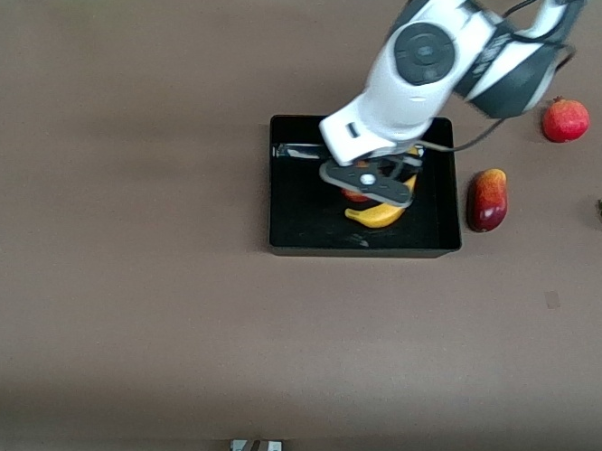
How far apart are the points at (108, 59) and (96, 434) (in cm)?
71.0
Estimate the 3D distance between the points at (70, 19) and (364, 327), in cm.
85.7
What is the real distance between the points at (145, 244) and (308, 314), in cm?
32.0
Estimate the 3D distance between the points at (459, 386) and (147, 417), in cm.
52.6
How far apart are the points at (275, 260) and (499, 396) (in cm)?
44.3
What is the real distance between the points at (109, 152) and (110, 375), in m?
0.413
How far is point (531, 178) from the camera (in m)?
1.114
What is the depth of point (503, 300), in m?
1.044
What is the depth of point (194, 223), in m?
1.095
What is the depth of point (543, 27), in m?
0.642
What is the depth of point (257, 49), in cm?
121.2
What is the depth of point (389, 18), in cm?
123.3
